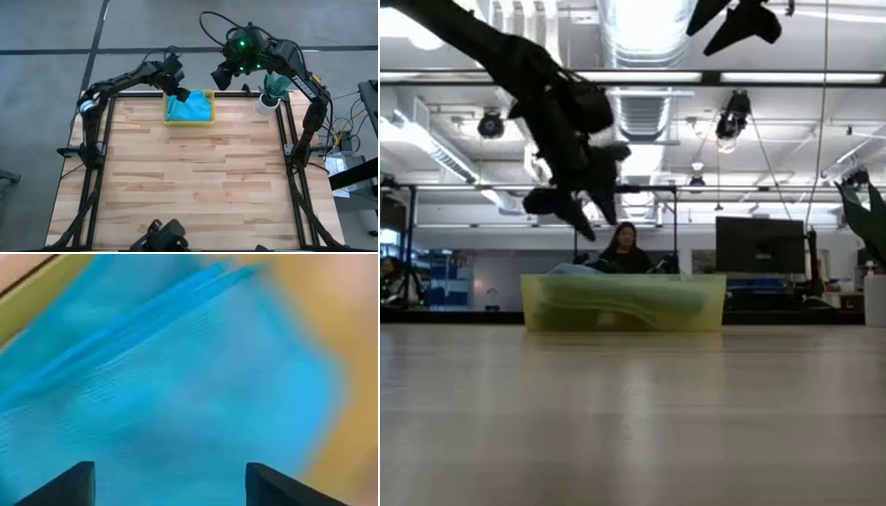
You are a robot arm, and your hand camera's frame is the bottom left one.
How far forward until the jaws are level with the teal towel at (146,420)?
About 3.1 in.

